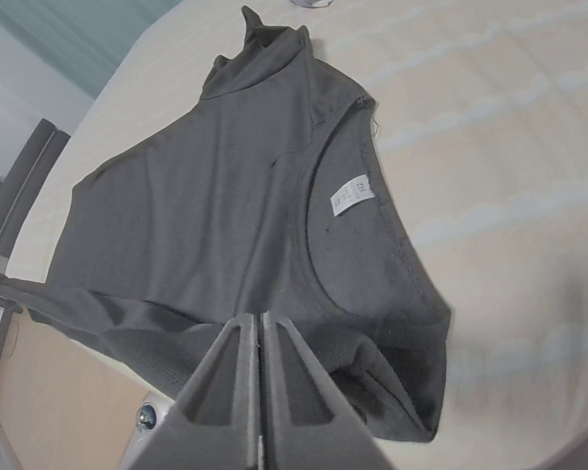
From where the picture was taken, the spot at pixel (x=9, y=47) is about 1.190 meters away.
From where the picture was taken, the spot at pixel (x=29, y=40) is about 1.246 meters away.
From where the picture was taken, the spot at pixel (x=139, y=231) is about 0.305 meters away.
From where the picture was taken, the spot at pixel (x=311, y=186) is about 0.215 meters away.
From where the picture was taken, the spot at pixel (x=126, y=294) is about 0.271 meters away.
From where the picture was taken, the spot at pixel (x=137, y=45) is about 0.999 meters away.
